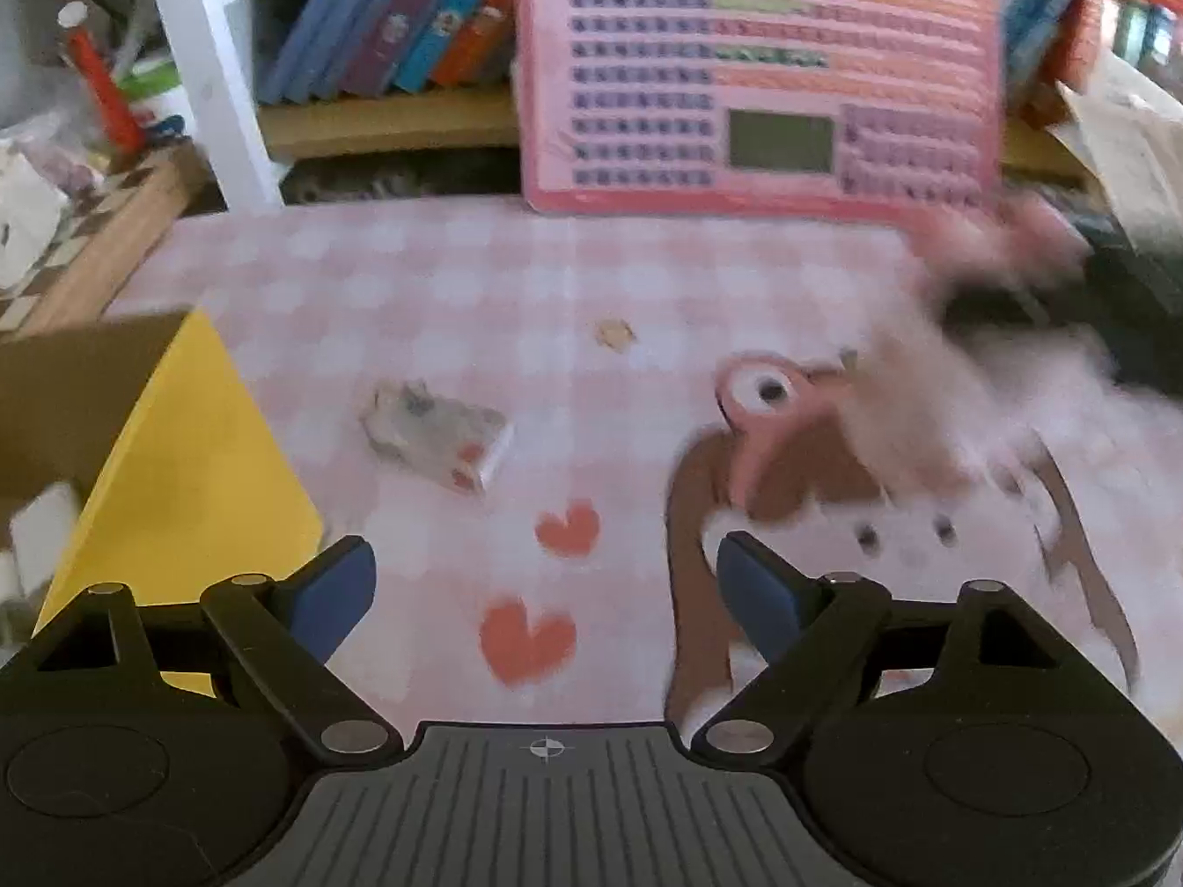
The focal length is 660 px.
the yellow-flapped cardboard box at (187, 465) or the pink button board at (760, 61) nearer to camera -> yellow-flapped cardboard box
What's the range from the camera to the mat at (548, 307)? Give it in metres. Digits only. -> 0.340
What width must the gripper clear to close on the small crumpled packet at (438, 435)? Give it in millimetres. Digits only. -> 35
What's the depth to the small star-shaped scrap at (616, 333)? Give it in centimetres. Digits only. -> 32.4
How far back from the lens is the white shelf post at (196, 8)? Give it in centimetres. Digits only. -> 33.3
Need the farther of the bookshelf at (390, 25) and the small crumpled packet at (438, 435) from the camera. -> bookshelf
